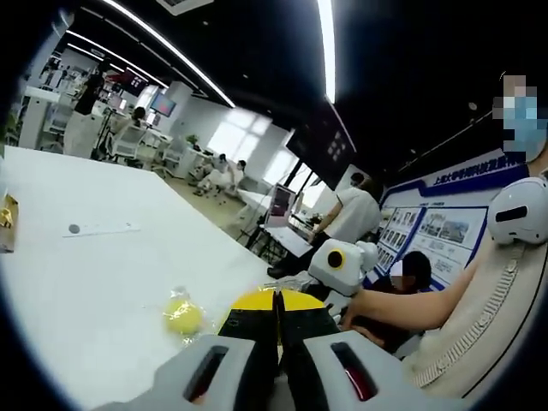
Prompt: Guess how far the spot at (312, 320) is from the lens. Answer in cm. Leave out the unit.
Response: 6.5

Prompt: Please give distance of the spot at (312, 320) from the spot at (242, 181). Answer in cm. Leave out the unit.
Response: 500.9

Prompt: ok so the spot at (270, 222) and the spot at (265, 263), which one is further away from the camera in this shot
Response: spot at (270, 222)

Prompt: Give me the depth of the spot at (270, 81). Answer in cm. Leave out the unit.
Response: 333.5

